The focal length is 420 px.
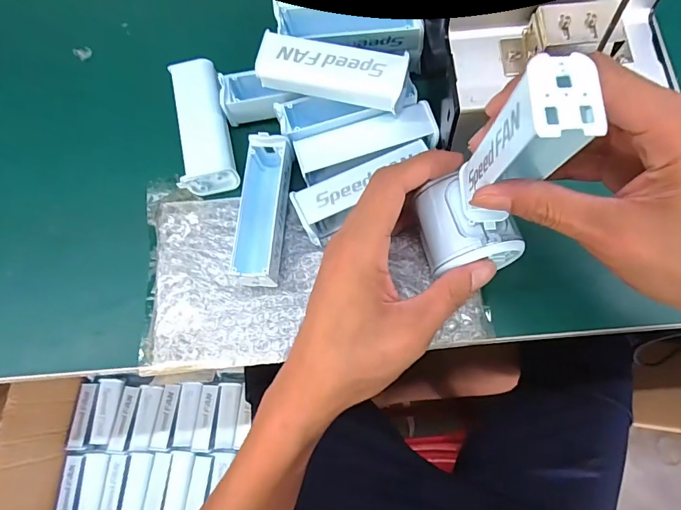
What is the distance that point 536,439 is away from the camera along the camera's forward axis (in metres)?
0.47

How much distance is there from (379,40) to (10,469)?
0.73m

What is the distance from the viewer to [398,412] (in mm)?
913

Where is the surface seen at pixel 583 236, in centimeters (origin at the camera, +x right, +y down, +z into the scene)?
(11.1, -0.8, 18.3)

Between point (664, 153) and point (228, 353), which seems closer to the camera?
point (664, 153)

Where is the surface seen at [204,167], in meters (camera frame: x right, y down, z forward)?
(-0.096, -0.063, 0.313)

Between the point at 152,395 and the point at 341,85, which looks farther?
the point at 152,395

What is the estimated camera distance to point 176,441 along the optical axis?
701 mm

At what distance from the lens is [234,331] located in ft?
0.95

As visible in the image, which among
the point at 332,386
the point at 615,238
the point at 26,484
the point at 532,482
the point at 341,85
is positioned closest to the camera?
the point at 615,238

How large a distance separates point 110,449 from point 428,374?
1.741 feet

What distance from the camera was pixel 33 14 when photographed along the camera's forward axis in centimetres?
46.3

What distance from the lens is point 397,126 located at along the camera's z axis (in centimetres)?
30.0

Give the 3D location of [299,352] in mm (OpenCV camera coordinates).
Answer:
(-23, 55, 241)

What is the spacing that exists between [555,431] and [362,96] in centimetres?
43.1

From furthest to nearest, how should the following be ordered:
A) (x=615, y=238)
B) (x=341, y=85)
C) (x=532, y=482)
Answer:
(x=532, y=482) → (x=341, y=85) → (x=615, y=238)

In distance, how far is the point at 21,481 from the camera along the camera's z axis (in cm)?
64.0

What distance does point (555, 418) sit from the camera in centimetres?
48.2

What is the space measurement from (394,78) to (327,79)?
4.5cm

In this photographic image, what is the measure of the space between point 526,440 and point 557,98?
1.473ft

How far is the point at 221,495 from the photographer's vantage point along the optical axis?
256 millimetres

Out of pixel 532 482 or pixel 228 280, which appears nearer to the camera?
pixel 228 280

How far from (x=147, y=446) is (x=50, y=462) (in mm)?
137
